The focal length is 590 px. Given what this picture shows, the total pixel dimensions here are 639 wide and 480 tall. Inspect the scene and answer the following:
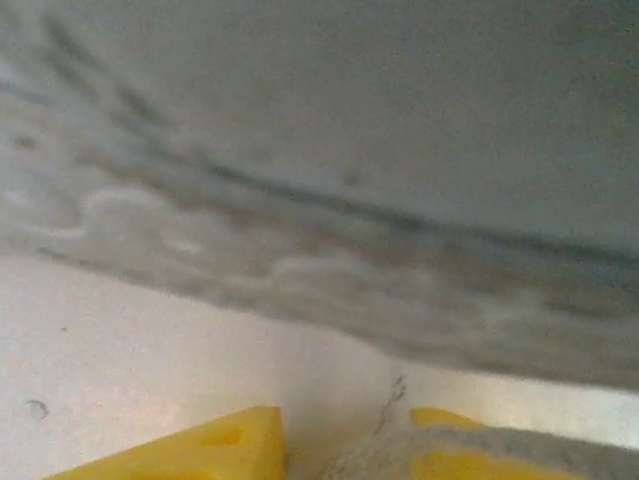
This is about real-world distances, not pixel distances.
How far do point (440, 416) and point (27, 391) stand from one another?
0.217ft

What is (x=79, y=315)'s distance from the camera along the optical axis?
0.10 meters

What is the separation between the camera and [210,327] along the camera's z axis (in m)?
0.09

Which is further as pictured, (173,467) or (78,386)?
(78,386)

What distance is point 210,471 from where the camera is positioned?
7.1 cm

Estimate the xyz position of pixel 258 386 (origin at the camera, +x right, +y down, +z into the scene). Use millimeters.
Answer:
(-10, 23, 92)

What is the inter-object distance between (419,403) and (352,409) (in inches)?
0.42

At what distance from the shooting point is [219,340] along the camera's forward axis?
0.09m

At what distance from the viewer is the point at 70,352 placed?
9.5cm

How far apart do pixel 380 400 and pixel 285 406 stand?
1.5 centimetres

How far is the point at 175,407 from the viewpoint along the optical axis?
9.3 centimetres

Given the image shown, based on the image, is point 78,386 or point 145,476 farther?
point 78,386

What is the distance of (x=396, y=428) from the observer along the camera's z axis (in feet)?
0.30

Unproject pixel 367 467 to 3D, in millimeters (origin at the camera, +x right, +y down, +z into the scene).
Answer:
(8, 36, 91)

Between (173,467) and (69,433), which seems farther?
(69,433)

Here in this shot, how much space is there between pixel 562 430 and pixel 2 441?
0.296 ft

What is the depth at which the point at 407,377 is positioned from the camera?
91 mm

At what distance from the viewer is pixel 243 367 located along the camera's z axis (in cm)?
9.3

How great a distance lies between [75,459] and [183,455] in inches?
1.23

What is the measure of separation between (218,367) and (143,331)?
0.044 ft

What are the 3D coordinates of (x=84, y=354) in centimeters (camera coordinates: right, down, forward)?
(-3.8, 1.8, 9.5)
